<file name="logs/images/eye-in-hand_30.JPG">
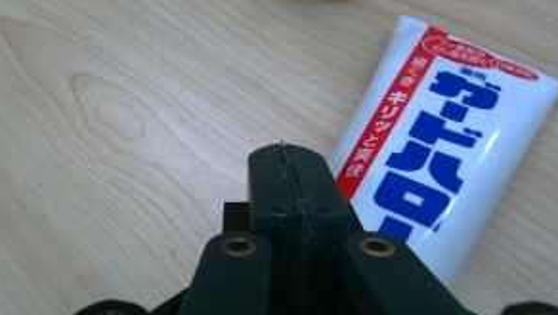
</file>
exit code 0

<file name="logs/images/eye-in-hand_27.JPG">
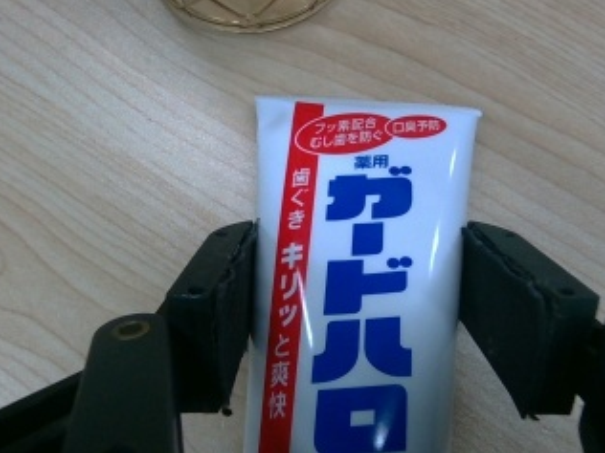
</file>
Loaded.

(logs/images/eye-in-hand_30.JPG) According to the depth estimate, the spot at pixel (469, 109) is 128 millimeters from the camera.
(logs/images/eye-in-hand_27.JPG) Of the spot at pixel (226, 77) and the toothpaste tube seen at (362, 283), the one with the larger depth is the spot at pixel (226, 77).
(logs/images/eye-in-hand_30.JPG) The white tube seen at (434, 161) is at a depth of 121 millimeters.
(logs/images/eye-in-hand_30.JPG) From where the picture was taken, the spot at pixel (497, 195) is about 127 millimeters away.
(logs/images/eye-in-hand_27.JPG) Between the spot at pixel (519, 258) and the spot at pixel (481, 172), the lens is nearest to the spot at pixel (519, 258).
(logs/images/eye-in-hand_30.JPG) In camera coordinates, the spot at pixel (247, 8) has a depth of 180 millimeters.
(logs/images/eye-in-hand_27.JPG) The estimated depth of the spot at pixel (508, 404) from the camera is 105 millimeters.
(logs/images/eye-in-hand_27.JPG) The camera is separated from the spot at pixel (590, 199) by 114 millimeters.
